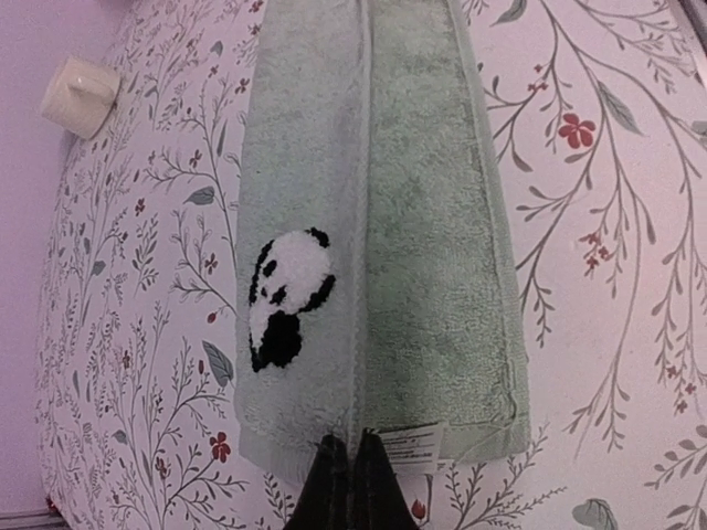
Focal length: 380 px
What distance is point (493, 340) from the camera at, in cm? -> 12.9 centimeters.
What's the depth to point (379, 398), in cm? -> 14.3 centimeters.
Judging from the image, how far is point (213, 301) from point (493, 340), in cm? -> 15.6 centimeters.
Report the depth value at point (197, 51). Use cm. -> 29.6 centimeters.
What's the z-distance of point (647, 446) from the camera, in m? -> 0.092 meters.
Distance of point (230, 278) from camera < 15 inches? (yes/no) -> Yes.
